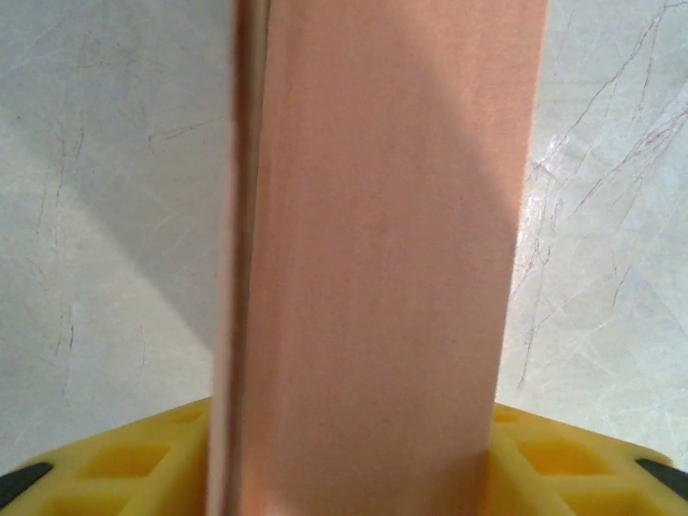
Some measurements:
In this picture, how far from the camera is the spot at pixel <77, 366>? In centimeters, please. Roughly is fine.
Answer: 16
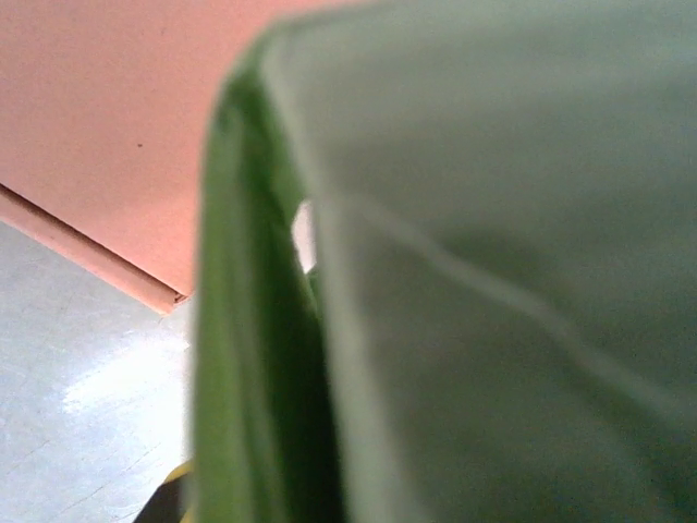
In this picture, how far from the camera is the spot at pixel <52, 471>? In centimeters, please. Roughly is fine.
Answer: 17
